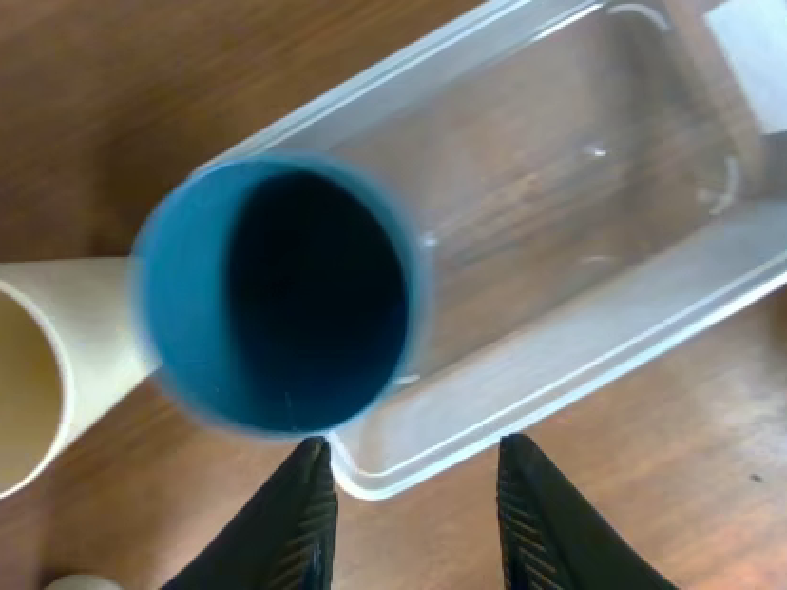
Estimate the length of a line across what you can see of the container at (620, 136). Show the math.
True size ≈ 18.7 cm
Edge pixels: (461, 17), (650, 358)
Size in pixels = sqrt((650 - 461)^2 + (358 - 17)^2) = 390 px
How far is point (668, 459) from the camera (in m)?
0.409
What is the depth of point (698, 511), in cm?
41.3
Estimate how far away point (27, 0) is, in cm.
37.8
